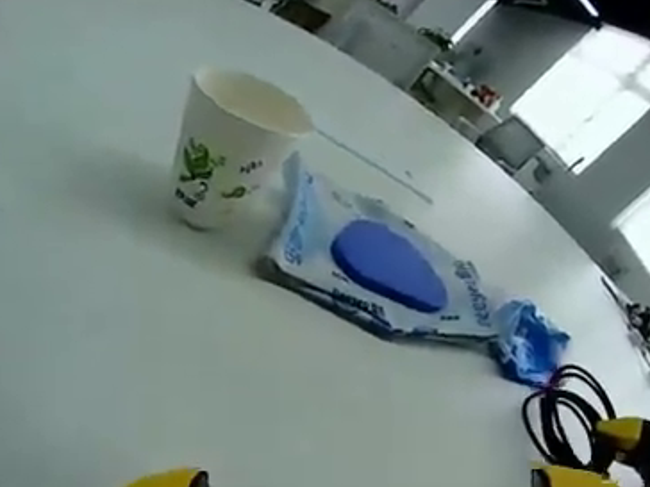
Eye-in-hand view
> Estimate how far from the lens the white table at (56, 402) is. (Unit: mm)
114 millimeters
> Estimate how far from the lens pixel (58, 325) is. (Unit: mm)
136 millimeters
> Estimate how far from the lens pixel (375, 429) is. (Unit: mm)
188 millimeters
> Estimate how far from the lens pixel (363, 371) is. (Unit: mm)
214 millimeters
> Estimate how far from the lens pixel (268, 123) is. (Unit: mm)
222 millimeters
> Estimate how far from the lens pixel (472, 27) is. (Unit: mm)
5152 millimeters
